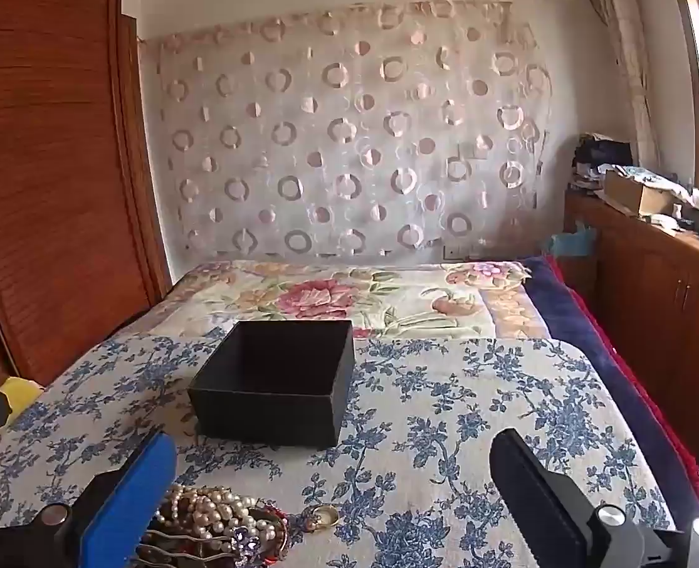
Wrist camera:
Is the gap between the camera and the spot at pixel [452, 215] smaller than 3.7 m?
1: Yes
2: No
1

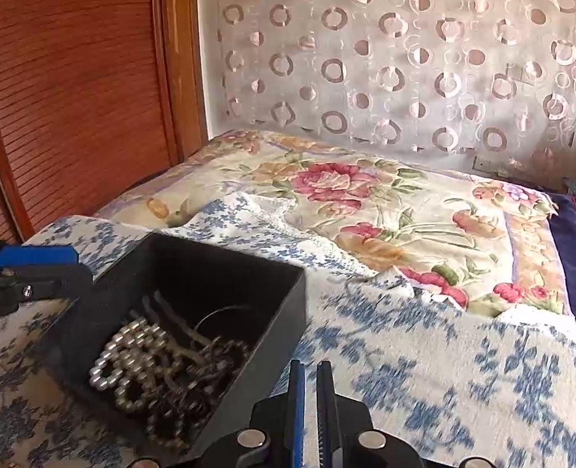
Is the gap between the camera and the spot at pixel [401, 78] smaller than 0.7 m?
1: Yes
2: No
2

